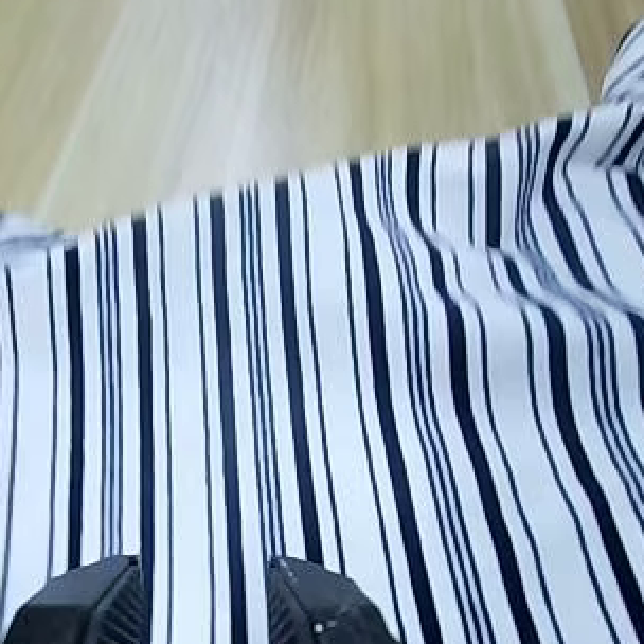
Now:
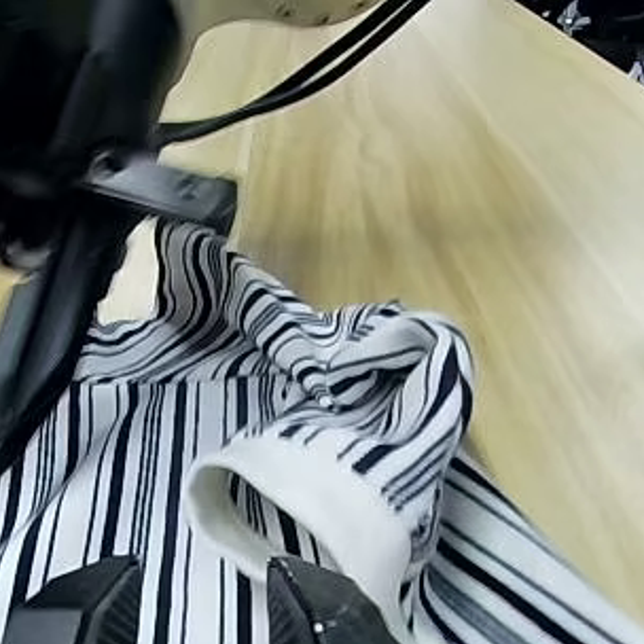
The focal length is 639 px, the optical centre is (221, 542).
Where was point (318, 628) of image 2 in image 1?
on the gripper
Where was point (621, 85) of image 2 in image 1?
out of view
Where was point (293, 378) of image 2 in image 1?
moved
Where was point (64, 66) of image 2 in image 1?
out of view
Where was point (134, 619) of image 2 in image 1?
on the gripper
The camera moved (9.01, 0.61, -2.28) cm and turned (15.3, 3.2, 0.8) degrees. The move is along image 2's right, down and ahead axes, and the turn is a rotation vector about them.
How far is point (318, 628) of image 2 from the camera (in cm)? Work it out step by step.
Match in image 1: it moves with the camera, so can't triangulate
Depth by eye ≈ 7.3 cm
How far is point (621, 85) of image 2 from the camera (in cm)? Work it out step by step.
Match in image 1: out of view, so can't triangulate
Depth by eye ≈ 37.2 cm
